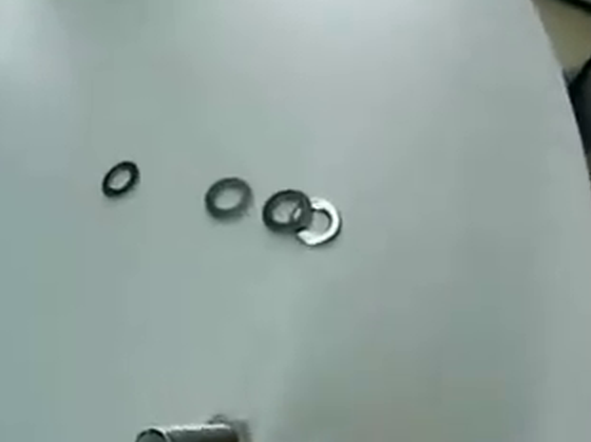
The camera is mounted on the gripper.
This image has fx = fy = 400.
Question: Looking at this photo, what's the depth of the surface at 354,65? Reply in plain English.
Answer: 19.9 cm, roughly.

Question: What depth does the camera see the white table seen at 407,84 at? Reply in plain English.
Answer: I'd say 19.1 cm.

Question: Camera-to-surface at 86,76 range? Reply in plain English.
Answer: Estimated at 22.2 cm.

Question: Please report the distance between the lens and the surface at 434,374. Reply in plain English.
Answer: About 12.4 cm from the camera.

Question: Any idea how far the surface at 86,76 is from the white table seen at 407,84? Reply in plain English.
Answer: About 19.1 cm apart.

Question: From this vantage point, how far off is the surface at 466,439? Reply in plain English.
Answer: The camera is 11.2 cm from the surface at 466,439.

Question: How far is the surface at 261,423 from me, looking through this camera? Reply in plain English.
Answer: It's 12.1 cm away.

